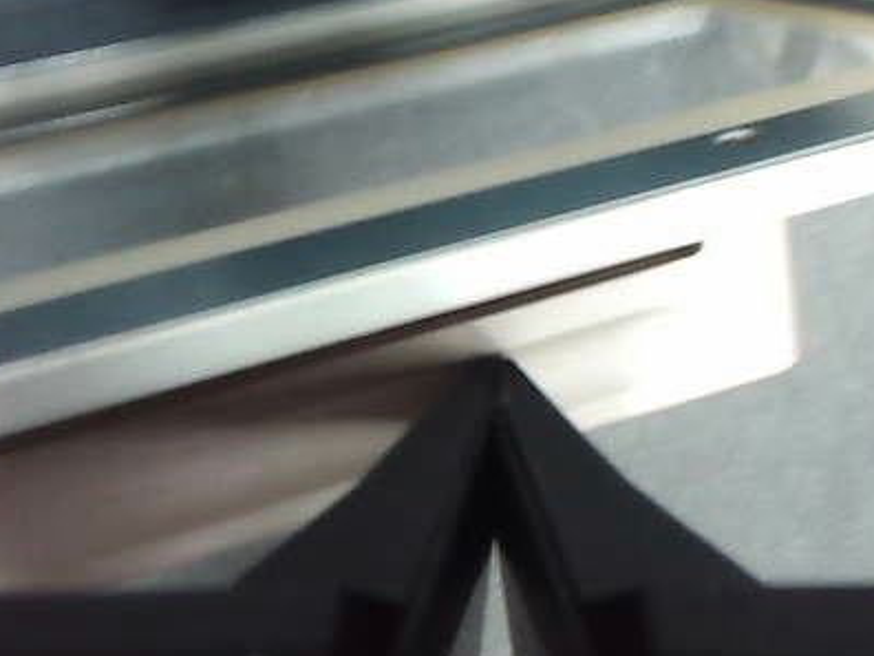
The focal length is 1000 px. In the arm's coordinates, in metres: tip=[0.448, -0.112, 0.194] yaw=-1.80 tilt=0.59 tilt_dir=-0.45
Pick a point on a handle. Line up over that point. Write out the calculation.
Handle: at (323, 458)
Going straight down, the gripper lands at: (409, 417)
Offset right in the image ≈ -0.022 m
Offset up in the image ≈ -0.004 m
Image right, in the arm's axes = (cos(yaw), sin(yaw)) = (cos(-1.80), sin(-1.80)) = (-0.227, -0.974)
Image up, in the arm's axes = (-sin(yaw), cos(yaw)) = (0.974, -0.227)
Move = offset right × image right + offset up × image up = -0.022 × (-0.227, -0.974) + (-0.004) × (0.974, -0.227) = (0.001, 0.022) m
Target = tip + move = (0.448, -0.112) + (0.001, 0.022) = (0.449, -0.090) m
Distance to move = √(0.001² + 0.022²) = 0.022 m
Lined up before moving (within 0.02 m)? 0.022 ≥ 0.02, so no
